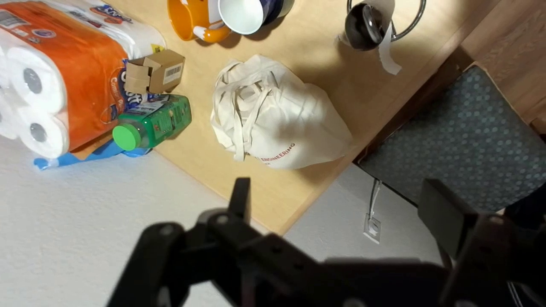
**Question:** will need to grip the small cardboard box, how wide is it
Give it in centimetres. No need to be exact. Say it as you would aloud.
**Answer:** nine centimetres

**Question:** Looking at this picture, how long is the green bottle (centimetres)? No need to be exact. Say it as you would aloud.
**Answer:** twenty centimetres

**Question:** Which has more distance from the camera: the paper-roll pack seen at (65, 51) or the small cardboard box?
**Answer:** the small cardboard box

